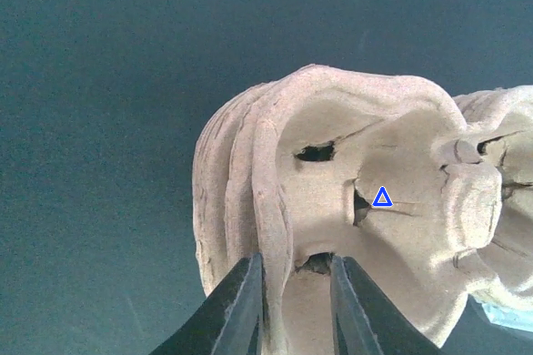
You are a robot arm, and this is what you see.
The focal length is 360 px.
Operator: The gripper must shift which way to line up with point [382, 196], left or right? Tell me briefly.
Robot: My answer: right.
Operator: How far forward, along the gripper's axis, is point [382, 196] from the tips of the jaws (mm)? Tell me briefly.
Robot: About 62mm along the axis.
